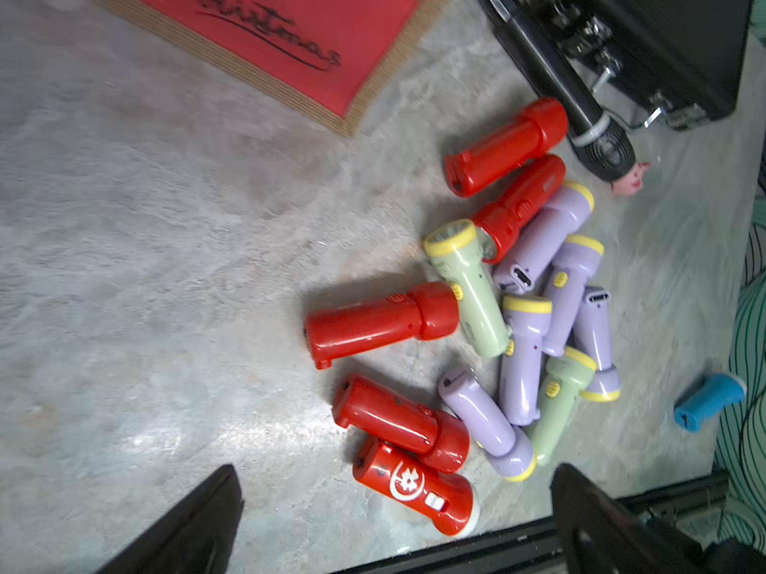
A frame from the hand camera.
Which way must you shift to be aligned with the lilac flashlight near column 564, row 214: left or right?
Right
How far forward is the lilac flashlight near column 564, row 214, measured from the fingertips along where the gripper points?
26.6 centimetres
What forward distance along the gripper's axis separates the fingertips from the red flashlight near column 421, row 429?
13.4 centimetres
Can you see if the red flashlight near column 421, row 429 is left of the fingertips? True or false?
False
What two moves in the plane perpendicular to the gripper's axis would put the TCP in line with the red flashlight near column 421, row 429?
Right: 2.3 centimetres, then down: 13.4 centimetres
